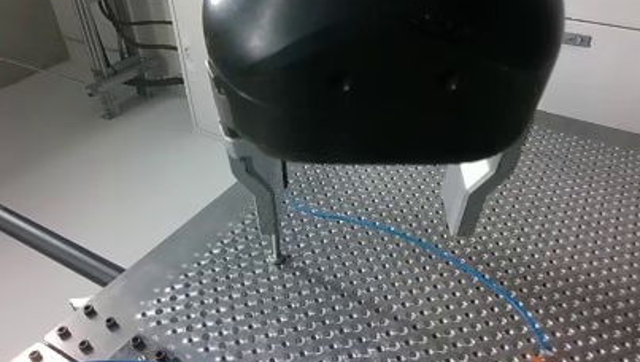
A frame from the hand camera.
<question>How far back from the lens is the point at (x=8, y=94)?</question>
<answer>2.37 m</answer>
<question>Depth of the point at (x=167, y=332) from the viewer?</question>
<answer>0.47 m</answer>
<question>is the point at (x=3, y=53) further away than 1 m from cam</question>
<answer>yes</answer>
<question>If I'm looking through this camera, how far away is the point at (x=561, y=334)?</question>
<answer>0.46 m</answer>
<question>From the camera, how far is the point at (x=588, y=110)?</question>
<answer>1.17 m</answer>
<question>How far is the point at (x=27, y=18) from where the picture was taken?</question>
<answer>2.41 m</answer>
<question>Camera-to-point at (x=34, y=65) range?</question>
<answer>2.51 m</answer>
